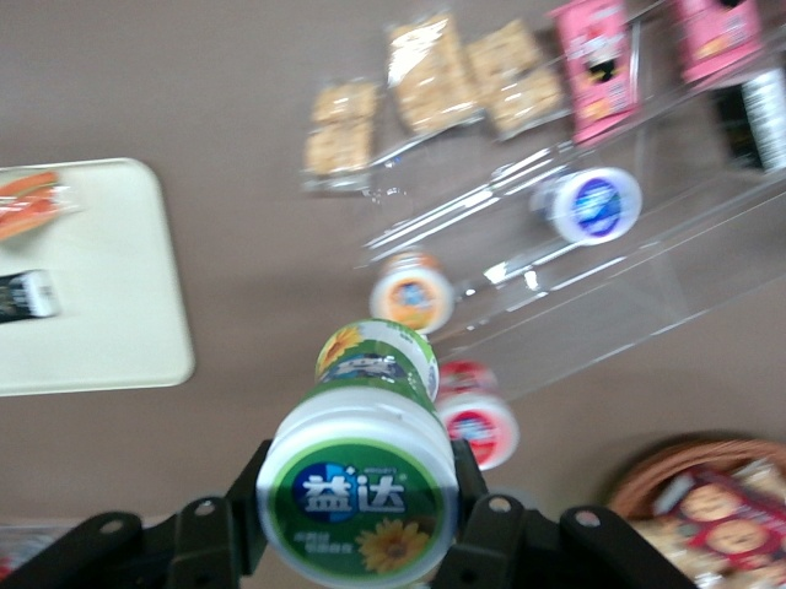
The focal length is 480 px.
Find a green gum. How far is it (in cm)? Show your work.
Position in the image: (359, 486)
Opposite edges: (268, 454), (453, 454)
Span in the image = 453 − 268 = 185 px
Real span ≈ 4.8 cm
Distance = focal length × real span ÷ span in the image = 480 × 4.8 ÷ 185 = 12.5 cm
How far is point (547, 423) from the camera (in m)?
0.579
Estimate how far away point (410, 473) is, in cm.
11.7
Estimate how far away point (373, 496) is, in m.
0.119
